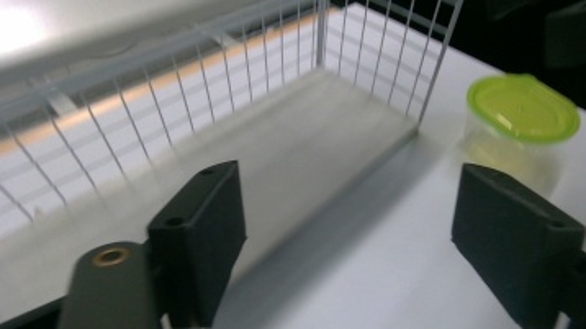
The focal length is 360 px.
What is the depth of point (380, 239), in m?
0.31
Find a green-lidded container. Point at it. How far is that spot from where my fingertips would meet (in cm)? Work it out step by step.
Where the fingertips would meet: at (357, 202), depth ~ 11.2 cm
Green-lidded container: at (524, 118), depth ~ 34.2 cm
Ahead = object depth - fingertip depth = 34.2 - 11.2 = 23.0 cm
Right of the fingertips ~ 18.3 cm
Down from the fingertips ~ -7.8 cm
Distance = sqrt(ahead**2 + right**2 + down**2) = sqrt(23.0**2 + 18.3**2 + (-7.8)**2) = 30.4 cm
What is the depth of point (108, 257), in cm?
7.1
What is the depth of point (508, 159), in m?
0.37
